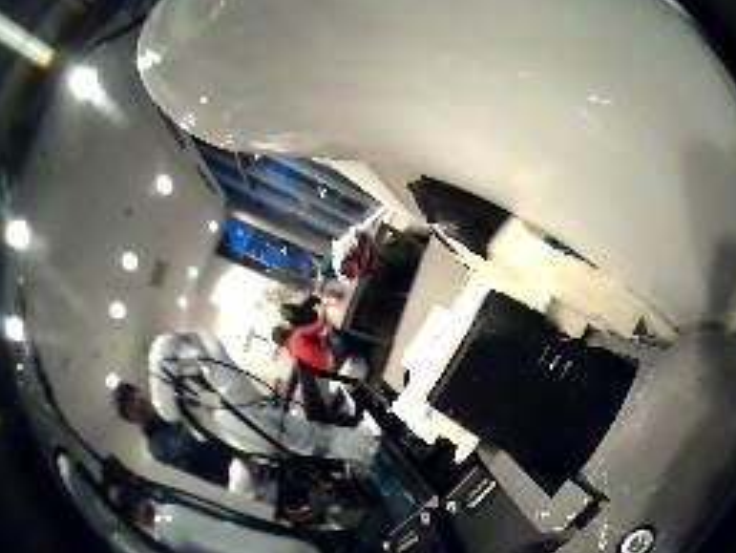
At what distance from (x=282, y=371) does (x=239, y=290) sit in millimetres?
2352

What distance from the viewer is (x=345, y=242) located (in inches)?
75.65

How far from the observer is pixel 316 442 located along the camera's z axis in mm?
476

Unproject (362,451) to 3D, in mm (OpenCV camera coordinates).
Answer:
(-34, 489, 504)

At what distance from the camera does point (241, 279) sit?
5.44 meters

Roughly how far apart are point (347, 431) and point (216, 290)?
606.9 cm

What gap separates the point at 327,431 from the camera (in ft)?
1.68

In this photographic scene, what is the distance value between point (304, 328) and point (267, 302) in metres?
3.76

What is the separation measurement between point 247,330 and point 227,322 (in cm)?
57.6

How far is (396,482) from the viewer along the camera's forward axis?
0.37 m

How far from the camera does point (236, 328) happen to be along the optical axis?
515.9 centimetres

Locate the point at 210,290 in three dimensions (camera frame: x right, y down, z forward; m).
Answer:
(-4.165, 0.334, 5.100)

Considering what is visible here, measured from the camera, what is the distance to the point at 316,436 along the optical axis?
48.4cm

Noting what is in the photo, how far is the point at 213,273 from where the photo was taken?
520.7 centimetres

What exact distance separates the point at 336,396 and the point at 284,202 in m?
4.78

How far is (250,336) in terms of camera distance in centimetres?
523.2

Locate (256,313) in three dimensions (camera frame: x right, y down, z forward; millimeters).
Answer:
(-2947, 940, 5402)
